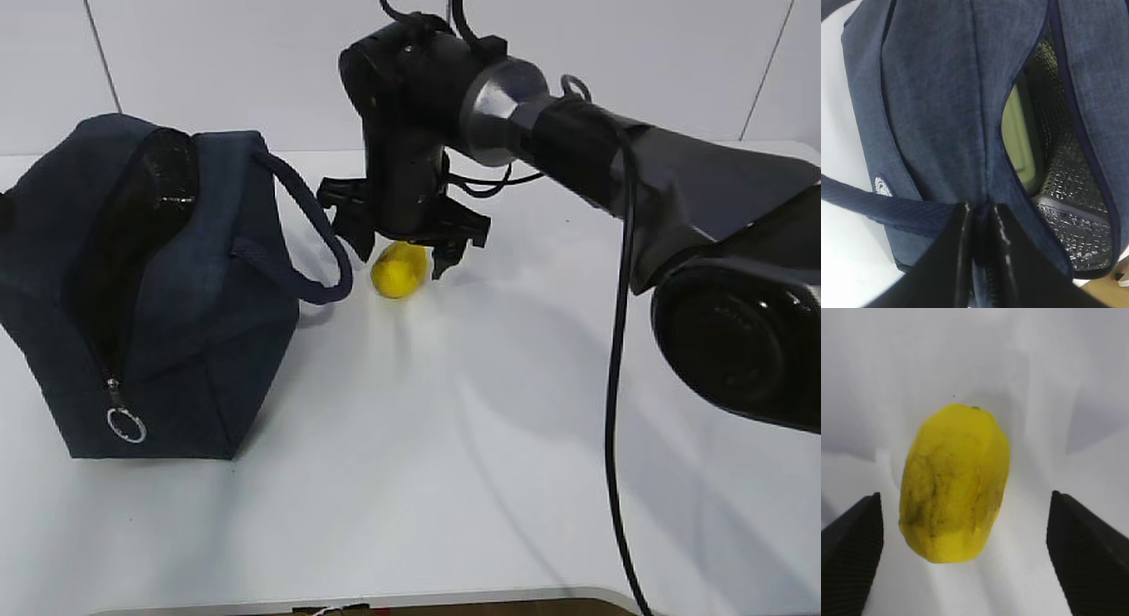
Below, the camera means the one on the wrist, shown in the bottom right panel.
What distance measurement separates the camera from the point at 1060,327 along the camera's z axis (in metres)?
0.151

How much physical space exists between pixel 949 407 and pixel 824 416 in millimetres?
76

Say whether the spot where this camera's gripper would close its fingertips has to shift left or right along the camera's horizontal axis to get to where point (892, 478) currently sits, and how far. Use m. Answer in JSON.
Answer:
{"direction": "left", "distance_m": 0.038}

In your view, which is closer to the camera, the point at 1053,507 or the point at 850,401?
the point at 1053,507

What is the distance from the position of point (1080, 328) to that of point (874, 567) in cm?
13.7

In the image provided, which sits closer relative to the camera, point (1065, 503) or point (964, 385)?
point (1065, 503)

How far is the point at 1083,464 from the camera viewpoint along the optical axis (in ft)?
0.506

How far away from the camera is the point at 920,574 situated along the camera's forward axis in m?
0.168

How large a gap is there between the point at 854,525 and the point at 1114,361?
5.25 inches

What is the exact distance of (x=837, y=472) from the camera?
164mm

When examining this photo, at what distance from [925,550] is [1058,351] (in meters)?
0.109

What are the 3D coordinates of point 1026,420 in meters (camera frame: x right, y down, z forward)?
(0.025, -0.020, 0.153)

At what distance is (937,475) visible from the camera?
116 millimetres

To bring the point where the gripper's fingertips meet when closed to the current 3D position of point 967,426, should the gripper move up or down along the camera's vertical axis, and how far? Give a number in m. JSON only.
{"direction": "up", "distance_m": 0.034}

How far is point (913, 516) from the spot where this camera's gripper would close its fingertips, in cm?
1.9

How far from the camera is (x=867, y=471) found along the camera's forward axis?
16.3 centimetres

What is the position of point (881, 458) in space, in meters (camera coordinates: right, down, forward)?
(-0.048, -0.002, 0.161)

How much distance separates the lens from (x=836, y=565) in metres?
0.082

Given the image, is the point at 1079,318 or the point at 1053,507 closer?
the point at 1053,507

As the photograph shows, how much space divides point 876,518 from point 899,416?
0.206 ft

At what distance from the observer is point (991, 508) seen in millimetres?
127

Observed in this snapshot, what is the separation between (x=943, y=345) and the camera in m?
0.154

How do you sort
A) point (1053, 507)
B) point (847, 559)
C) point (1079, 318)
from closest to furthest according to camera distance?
1. point (847, 559)
2. point (1053, 507)
3. point (1079, 318)

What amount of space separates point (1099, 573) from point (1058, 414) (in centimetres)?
8.6

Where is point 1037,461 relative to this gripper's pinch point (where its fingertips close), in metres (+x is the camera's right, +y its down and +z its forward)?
(0.035, -0.021, 0.034)

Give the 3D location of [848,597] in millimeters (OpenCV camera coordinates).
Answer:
(-36, 39, 91)

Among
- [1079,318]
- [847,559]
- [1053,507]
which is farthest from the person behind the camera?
[1079,318]
